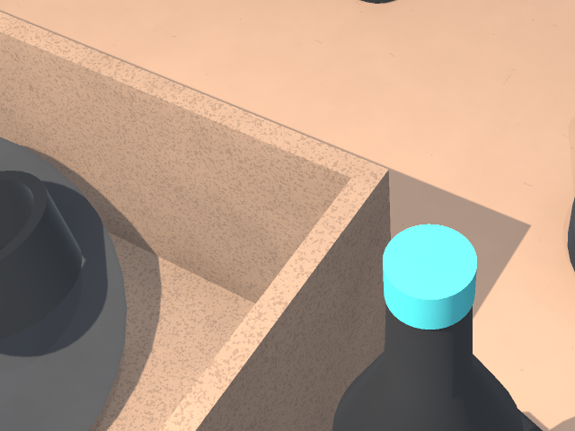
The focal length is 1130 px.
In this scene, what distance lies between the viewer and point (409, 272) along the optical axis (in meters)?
0.358

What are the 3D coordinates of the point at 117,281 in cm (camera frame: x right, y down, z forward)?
(-10.3, 4.0, 67.9)

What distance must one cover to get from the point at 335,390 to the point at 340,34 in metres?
0.347

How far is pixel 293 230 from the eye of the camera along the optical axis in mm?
626

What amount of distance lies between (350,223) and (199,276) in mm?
216

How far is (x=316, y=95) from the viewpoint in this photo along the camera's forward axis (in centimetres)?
83.5

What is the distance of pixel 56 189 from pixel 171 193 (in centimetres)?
7.5

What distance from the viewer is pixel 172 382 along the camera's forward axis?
688 mm

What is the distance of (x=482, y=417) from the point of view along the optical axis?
16.24 inches

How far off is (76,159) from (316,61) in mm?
227

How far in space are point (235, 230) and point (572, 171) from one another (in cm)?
25.0

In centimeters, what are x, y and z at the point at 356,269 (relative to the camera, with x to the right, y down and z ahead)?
(3.5, 2.8, 57.4)

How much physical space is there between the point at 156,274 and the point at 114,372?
95mm

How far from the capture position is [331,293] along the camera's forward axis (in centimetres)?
55.6

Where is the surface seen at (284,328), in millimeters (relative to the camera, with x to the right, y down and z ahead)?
(-1, 52, 520)

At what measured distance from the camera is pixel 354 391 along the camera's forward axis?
0.441 m

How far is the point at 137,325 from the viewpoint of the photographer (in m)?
0.716

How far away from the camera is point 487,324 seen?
2.286ft
